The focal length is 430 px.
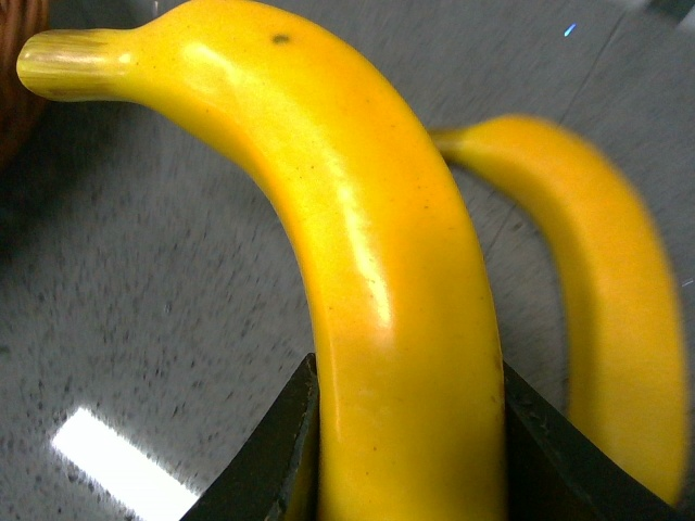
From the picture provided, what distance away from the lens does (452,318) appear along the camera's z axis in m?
0.075

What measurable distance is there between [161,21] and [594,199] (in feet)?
0.576

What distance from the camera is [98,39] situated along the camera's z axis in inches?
4.12

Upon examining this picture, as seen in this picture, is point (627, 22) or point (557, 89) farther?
point (627, 22)

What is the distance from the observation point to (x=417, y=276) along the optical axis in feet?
0.248

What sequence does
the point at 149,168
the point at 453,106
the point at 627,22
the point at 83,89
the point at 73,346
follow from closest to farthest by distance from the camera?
the point at 83,89 < the point at 73,346 < the point at 149,168 < the point at 453,106 < the point at 627,22

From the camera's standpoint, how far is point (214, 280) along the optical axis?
0.200 metres

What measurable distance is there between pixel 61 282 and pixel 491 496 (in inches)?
7.89

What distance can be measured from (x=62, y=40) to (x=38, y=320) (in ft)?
0.430

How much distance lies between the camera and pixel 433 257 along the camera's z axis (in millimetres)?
77

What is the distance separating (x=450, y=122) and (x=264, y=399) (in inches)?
7.02

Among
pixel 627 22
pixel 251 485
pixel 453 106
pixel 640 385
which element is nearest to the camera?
pixel 251 485

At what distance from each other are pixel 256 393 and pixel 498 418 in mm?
124

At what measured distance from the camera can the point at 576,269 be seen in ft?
0.613

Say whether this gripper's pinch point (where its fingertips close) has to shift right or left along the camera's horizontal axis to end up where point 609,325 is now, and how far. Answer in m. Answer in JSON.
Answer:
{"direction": "right", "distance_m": 0.094}

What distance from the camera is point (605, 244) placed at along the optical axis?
0.178 m

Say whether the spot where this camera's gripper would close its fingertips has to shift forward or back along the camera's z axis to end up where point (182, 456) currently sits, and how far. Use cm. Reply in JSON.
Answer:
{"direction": "forward", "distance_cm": 7.0}

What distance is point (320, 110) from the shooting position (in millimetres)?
81

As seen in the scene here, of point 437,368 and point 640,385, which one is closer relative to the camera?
point 437,368

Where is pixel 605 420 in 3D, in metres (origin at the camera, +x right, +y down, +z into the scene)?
(0.093, 0.056, 0.155)

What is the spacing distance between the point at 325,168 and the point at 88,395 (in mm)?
159

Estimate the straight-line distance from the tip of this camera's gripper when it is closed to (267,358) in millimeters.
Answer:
97

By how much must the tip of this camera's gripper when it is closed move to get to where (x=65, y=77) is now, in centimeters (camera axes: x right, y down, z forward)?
(-7.9, -7.0, 0.8)

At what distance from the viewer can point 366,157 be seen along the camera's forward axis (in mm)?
79

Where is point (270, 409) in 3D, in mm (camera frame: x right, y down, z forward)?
(-14, 27, 81)

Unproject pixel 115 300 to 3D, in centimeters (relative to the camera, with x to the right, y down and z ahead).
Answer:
(-10.5, 1.5, 19.4)

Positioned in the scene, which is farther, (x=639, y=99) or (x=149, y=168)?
(x=639, y=99)
